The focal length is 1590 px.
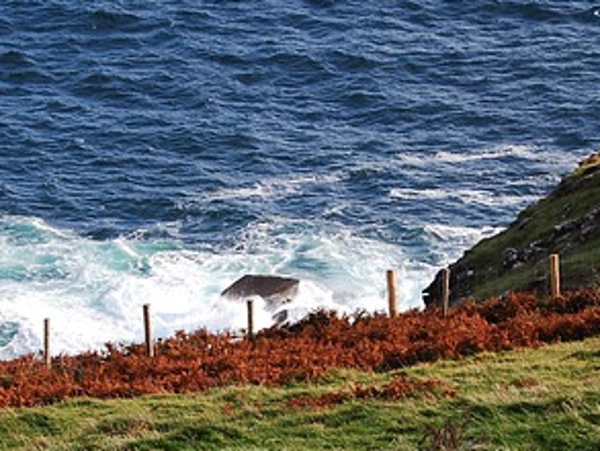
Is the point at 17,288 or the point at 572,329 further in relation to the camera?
the point at 17,288

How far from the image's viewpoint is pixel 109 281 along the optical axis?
7298 cm

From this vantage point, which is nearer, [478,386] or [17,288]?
[478,386]

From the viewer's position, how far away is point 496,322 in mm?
47593

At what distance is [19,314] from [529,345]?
31.0 meters

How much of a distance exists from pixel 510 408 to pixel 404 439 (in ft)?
9.39

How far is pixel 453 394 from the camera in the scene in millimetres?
37695

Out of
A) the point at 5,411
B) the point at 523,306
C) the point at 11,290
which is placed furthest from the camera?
the point at 11,290

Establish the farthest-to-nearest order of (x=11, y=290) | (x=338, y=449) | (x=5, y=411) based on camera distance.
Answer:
(x=11, y=290) → (x=5, y=411) → (x=338, y=449)

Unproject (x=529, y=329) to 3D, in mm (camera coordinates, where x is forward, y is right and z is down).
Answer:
(45118, 6468, 2926)

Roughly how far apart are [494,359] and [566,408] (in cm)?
721

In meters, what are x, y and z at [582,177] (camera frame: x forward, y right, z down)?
(66.19, 11.62, -1.97)

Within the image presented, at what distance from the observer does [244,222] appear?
79536 millimetres

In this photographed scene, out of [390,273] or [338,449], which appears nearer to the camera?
[338,449]

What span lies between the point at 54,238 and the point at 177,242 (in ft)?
19.9

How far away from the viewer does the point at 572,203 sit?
2491 inches

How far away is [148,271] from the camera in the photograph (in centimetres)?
7402

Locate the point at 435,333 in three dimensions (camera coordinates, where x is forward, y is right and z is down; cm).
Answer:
(4564, 387, 308)

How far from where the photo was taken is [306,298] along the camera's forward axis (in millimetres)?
70220

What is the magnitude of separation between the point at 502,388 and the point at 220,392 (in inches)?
299

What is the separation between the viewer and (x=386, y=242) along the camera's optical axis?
77.4 meters

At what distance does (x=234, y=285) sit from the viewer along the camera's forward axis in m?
70.8

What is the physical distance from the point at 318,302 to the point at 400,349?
2631 cm
